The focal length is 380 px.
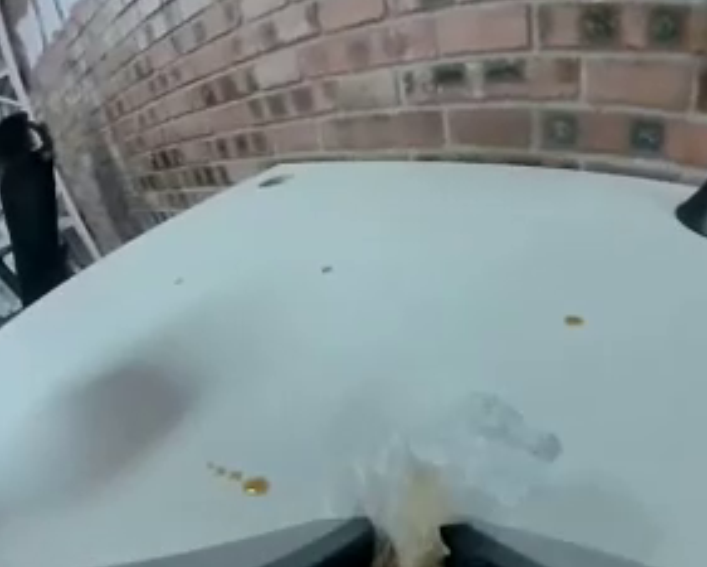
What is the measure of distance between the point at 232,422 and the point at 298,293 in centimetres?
11.9

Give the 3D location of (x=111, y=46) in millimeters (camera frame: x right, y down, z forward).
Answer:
(-681, -667, 919)

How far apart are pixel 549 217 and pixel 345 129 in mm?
402

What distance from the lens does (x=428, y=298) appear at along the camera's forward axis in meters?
0.244

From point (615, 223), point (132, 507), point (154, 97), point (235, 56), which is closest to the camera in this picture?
point (132, 507)

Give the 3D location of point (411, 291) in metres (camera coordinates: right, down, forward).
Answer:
(0.039, 0.005, 0.256)

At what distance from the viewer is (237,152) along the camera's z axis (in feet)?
2.678

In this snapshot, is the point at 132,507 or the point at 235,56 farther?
the point at 235,56

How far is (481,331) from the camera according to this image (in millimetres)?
205

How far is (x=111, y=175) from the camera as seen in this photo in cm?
134.9

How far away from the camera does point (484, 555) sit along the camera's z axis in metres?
0.071

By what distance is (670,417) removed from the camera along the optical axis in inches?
4.95

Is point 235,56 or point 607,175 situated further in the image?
point 235,56

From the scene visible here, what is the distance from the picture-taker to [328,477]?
14.9 centimetres

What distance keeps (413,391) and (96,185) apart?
1.846 meters

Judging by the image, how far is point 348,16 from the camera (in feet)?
1.643

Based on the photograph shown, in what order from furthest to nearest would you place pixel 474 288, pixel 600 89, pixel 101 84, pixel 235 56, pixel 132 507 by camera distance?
pixel 101 84
pixel 235 56
pixel 600 89
pixel 474 288
pixel 132 507

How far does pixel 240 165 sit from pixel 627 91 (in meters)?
0.735

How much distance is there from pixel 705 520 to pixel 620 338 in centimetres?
10.6

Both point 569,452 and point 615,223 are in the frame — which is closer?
point 569,452

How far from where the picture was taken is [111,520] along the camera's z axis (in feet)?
0.494

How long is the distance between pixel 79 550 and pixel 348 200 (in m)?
0.403

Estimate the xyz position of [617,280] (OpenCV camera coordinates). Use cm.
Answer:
(17.4, -0.6, 21.6)
